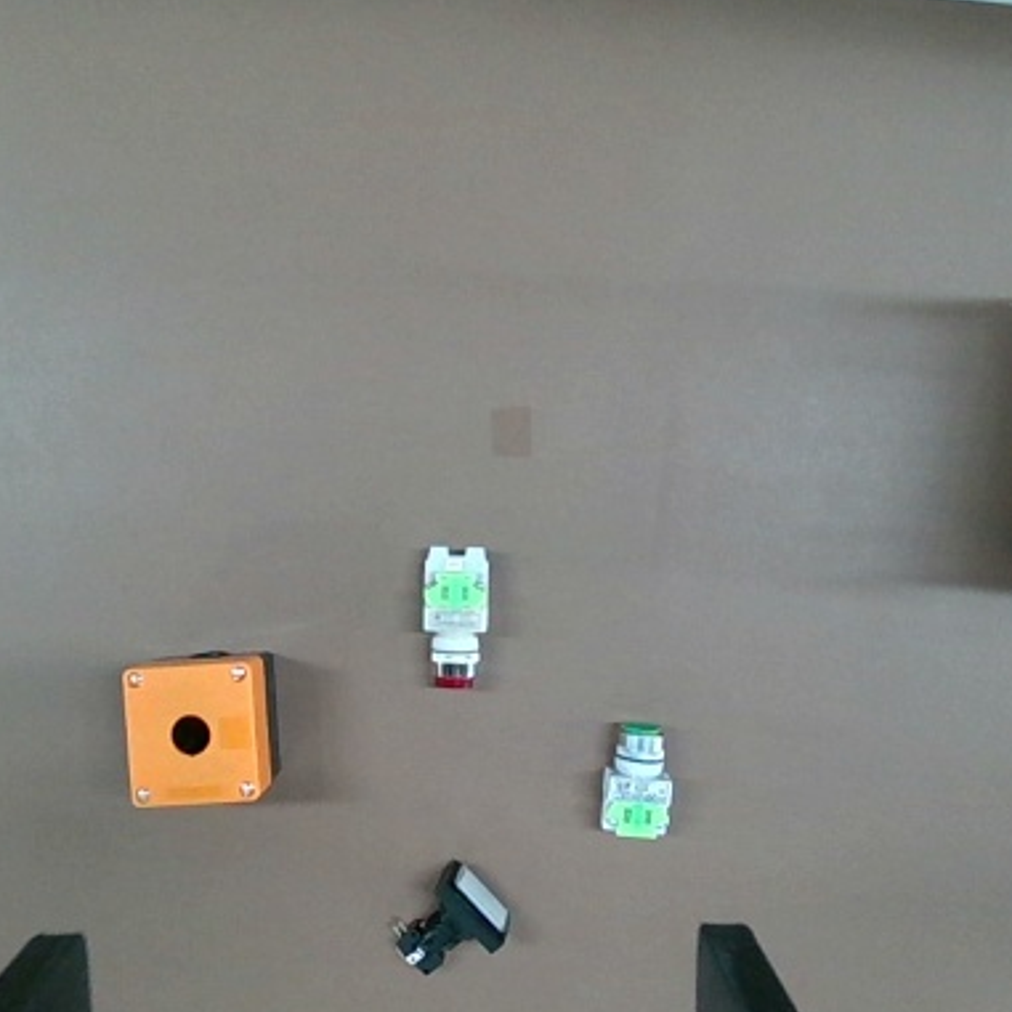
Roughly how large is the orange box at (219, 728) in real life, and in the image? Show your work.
Physical span ≈ 8.1 cm
Opposite edges: (125, 734), (273, 726)
Span in pixels = √((273 − 125)² + (734 − 726)²) = 148 px
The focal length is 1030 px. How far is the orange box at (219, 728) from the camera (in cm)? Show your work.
Distance = focal length × physical span ÷ span in pixels = 1030 × 8.1 ÷ 148 = 56.4 cm
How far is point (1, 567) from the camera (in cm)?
62.2
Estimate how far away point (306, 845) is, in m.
0.625
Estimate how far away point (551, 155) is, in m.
0.614
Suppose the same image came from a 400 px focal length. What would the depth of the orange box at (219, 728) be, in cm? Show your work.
Distance = focal length × physical span ÷ span in pixels = 400 × 8.1 ÷ 148 = 21.9 cm
